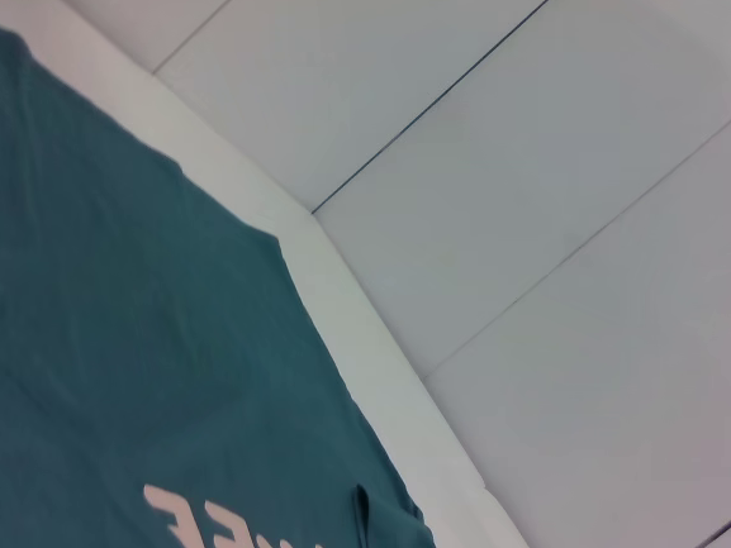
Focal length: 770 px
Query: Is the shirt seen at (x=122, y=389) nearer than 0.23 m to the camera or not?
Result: no
